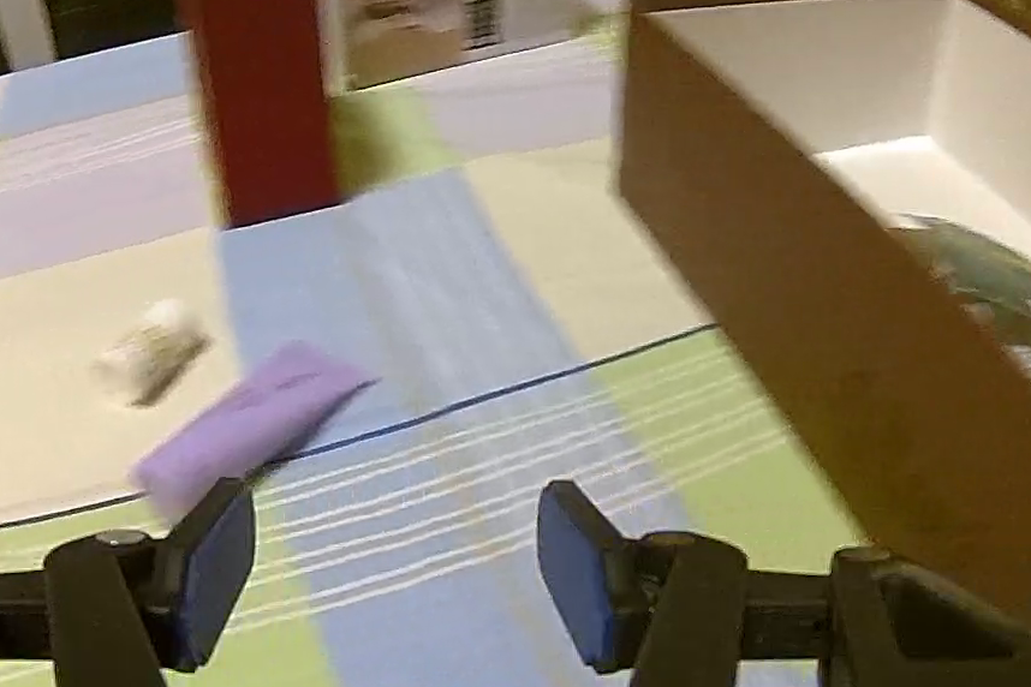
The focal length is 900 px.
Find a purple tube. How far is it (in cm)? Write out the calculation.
Location: (295, 386)
Endpoints: (225, 394), (276, 457)
Span in the image = √((276 − 225)² + (457 − 394)²) = 81 px
True span ≈ 3.4 cm
Depth = focal length × true span ÷ span in the image = 900 × 3.4 ÷ 81 = 37.8 cm
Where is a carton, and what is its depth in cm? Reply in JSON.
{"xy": [948, 429], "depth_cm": 24.3}
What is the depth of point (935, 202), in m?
0.469
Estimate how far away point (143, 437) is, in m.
0.371
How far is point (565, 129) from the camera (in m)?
0.548
